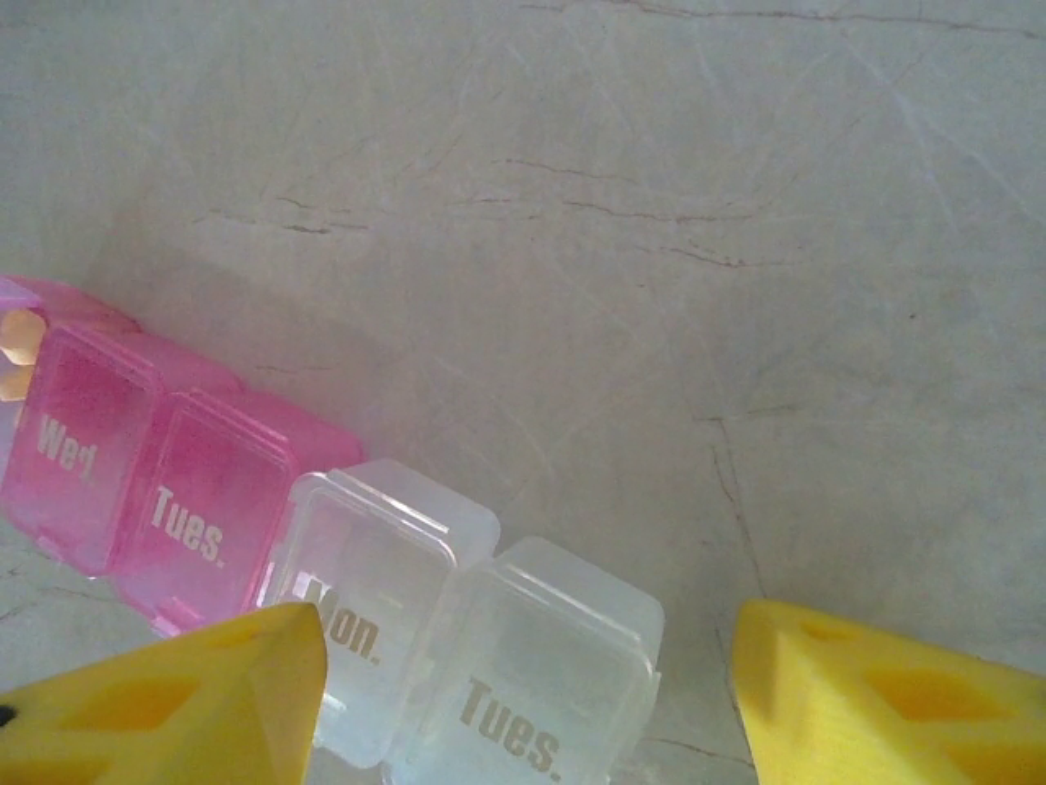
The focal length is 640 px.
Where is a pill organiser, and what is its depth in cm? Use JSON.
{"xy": [208, 524], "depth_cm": 10.2}
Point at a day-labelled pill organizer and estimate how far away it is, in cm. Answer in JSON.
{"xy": [376, 548], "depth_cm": 9.2}
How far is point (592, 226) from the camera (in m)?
0.103
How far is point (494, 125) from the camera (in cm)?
10.8
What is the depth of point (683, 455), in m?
0.100
